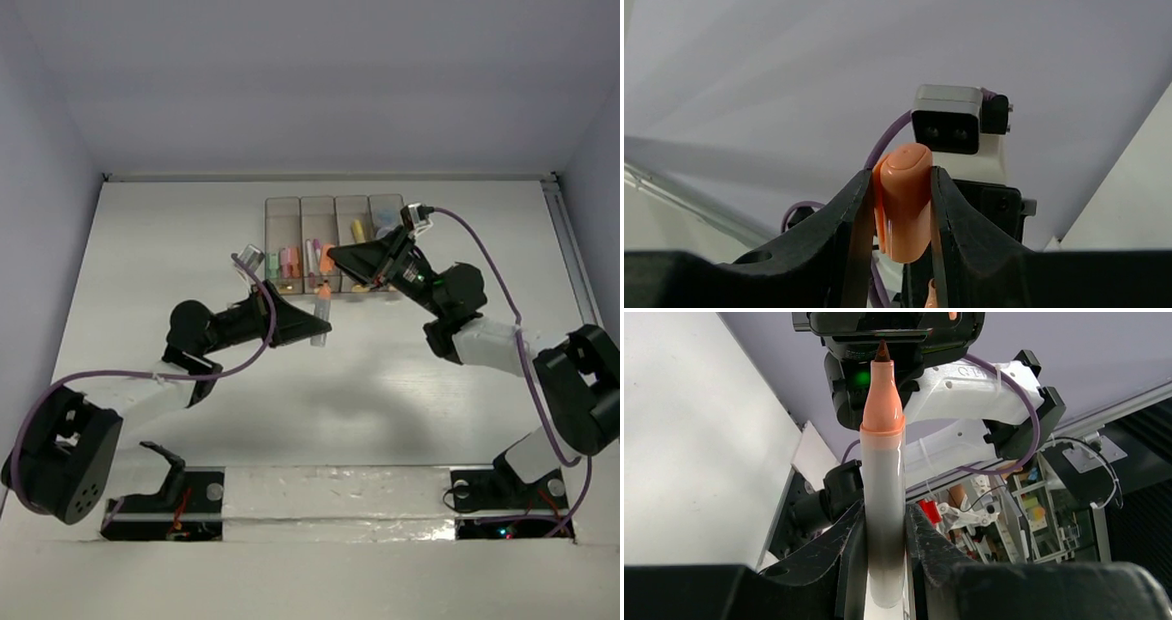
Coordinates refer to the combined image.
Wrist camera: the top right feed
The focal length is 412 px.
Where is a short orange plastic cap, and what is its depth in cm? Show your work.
Pixel: (903, 202)
Edges: (900, 262), (903, 145)
Size in pixels = √((903 − 900)² + (262 − 145)²) = 117 px
Actual size ≈ 4.3 cm
Distance from the camera = focal length × actual size ÷ size in pixels = 412 × 4.3 ÷ 117 = 15.1 cm
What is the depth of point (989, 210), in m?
0.235
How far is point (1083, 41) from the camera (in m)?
0.648
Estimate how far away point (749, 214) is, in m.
0.825
